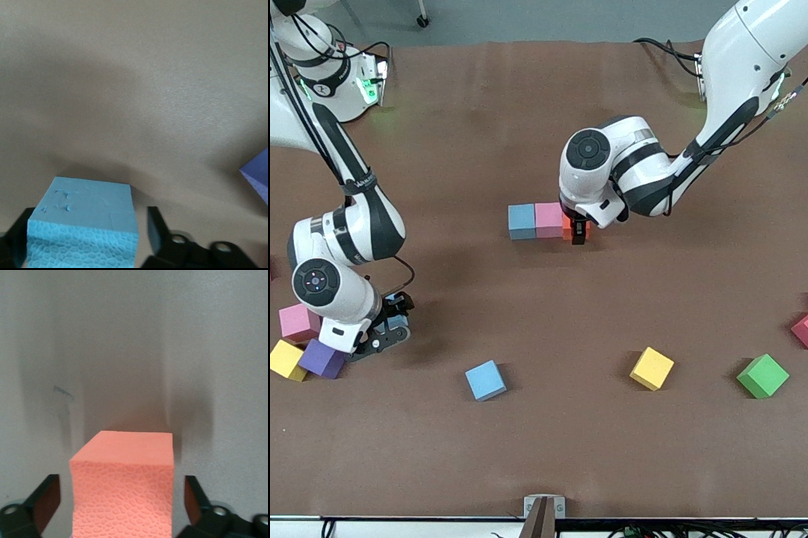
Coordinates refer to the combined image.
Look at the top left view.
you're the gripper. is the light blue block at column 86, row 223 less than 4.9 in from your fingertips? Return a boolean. true
